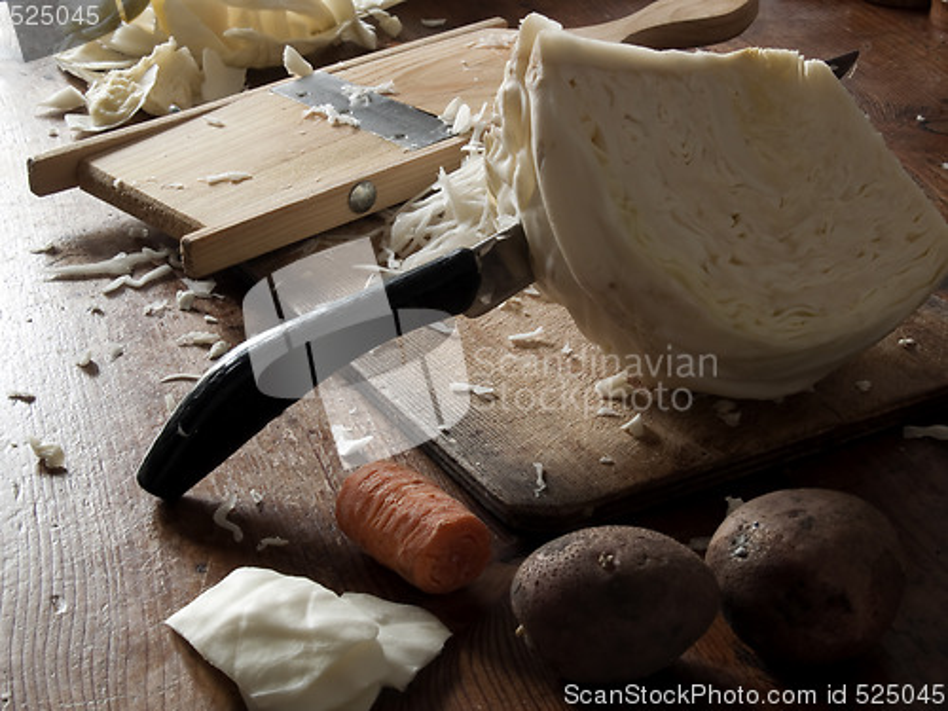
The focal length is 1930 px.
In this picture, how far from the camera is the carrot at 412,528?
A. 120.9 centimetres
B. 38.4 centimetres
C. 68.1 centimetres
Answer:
C
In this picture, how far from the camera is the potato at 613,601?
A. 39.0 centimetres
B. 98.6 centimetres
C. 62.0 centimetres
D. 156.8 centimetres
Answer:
C
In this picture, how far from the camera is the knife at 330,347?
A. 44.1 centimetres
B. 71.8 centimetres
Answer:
B
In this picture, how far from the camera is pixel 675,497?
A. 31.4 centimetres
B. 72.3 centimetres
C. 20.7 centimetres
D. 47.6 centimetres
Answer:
B
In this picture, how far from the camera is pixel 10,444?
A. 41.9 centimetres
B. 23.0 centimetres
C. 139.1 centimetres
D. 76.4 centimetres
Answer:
D
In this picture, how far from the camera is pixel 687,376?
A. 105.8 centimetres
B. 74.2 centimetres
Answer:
B
